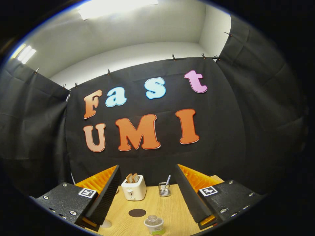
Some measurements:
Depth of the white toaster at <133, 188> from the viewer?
Relative to the camera, the white toaster at <133, 188> sits at a depth of 0.452 m.
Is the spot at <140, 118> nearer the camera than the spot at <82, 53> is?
Yes.
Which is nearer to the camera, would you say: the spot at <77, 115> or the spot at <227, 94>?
Of the spot at <227, 94> and the spot at <77, 115>, the one nearer the lens is the spot at <227, 94>.
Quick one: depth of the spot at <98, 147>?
In camera coordinates, the spot at <98, 147> has a depth of 0.781 m.
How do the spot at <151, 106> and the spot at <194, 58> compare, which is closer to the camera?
When the spot at <151, 106> and the spot at <194, 58> are compared by distance to the camera, the closer is the spot at <151, 106>.
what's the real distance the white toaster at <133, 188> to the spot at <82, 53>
Measured in 3D, the distance from the white toaster at <133, 188> to the spot at <82, 53> is 2.201 m.
